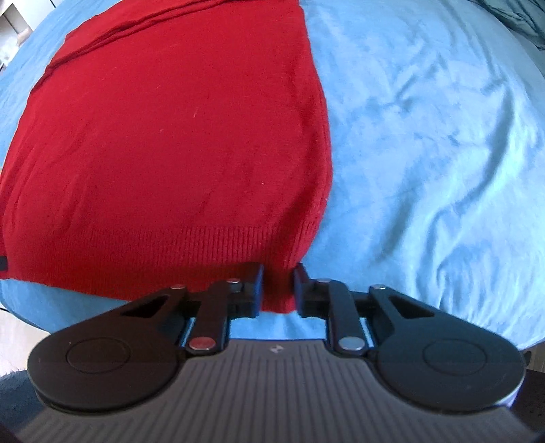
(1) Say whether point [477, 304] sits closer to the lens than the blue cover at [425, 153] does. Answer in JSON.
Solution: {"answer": true}
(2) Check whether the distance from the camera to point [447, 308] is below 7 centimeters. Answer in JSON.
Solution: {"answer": false}
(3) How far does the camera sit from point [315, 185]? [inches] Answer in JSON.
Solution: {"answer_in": 6.2}
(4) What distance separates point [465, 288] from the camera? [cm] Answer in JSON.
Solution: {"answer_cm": 14.1}
